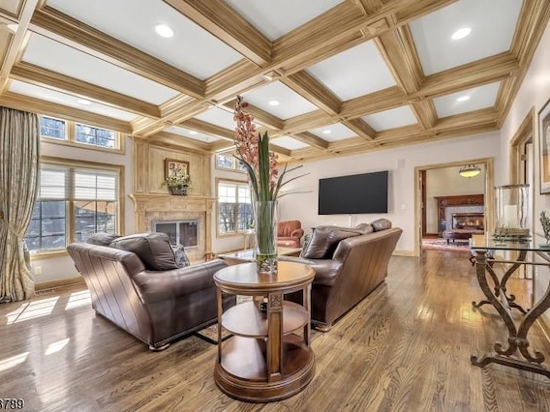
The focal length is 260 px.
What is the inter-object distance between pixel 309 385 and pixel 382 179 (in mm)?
5501

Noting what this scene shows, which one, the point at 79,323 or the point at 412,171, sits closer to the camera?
the point at 79,323

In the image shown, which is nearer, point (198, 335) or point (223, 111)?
point (198, 335)

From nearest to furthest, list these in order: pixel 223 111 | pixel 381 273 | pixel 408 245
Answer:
pixel 381 273, pixel 223 111, pixel 408 245

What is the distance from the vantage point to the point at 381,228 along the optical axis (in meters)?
3.27

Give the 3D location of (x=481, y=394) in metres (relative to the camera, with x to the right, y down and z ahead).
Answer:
(1.19, 1.08, 1.46)

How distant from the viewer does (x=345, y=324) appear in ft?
7.98

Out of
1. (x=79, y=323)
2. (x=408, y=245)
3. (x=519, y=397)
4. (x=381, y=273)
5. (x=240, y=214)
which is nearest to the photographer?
(x=519, y=397)

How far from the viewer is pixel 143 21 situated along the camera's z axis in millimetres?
2321

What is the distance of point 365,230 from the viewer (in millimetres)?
2940

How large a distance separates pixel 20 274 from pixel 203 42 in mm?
3811

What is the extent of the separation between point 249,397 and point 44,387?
4.28 feet

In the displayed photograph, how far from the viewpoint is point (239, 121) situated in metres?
1.48

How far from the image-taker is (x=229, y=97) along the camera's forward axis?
3.53 m

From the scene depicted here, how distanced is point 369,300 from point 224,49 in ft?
10.6

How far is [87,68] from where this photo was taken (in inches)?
120

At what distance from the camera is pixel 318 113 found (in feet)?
14.8

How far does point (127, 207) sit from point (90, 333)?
2.94 metres

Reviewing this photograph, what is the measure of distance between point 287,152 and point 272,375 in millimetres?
6226

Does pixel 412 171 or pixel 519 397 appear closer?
pixel 519 397

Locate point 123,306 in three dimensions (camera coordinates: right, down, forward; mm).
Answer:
(-1272, 845, 2226)

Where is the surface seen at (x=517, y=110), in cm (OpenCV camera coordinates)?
(324, -127, 337)

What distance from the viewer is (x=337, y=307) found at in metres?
2.45
